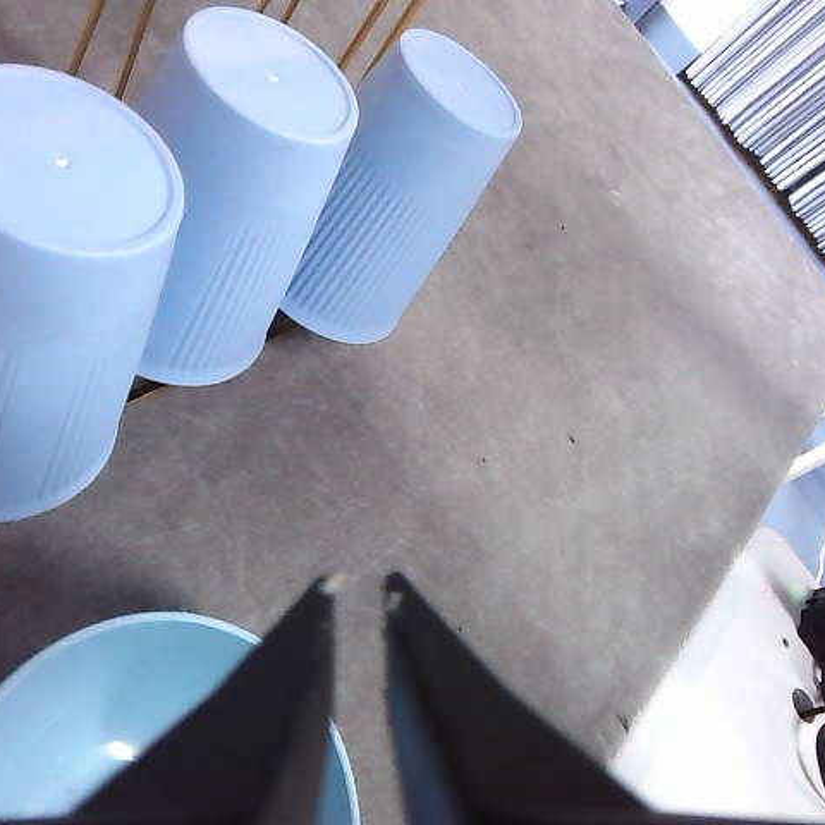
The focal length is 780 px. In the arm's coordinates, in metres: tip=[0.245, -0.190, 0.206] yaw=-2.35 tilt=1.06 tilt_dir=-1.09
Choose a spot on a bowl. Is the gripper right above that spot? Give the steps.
Bowl: pixel (126, 741)
Going straight down, the gripper lands at: (94, 800)
Offset right in the picture ~ 0.004 m
Offset up in the picture ~ 0.016 m
Picture right, in the arm's axes = (cos(yaw), sin(yaw)) = (cos(-2.35), sin(-2.35)) = (-0.703, -0.711)
Picture up, in the arm's axes = (-sin(yaw), cos(yaw)) = (0.711, -0.703)
Move = offset right * picture right + offset up * picture up = 0.004 * (-0.703, -0.711) + 0.016 * (0.711, -0.703) = (0.009, -0.014) m
Target = tip + move = (0.245, -0.190) + (0.009, -0.014) = (0.254, -0.204) m
Length of the move = sqrt(0.009**2 + (-0.014)**2) = 0.017 m
Lined up (within 0.02 m)? 0.017 < 0.02, so yes
